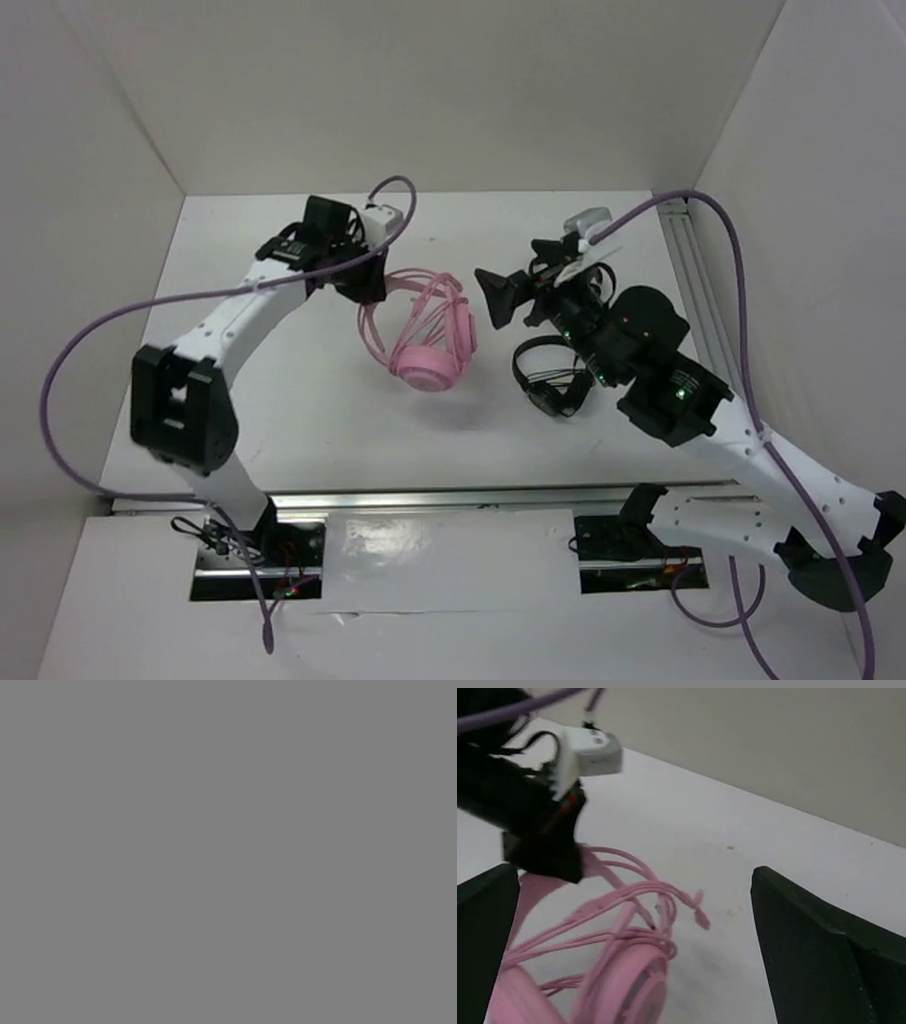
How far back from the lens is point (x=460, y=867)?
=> 666mm
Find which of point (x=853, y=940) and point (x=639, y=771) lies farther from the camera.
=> point (x=639, y=771)
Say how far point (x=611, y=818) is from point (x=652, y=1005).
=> 435mm
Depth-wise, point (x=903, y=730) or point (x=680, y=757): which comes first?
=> point (x=903, y=730)
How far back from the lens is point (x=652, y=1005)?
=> 369mm
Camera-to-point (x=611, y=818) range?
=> 746mm
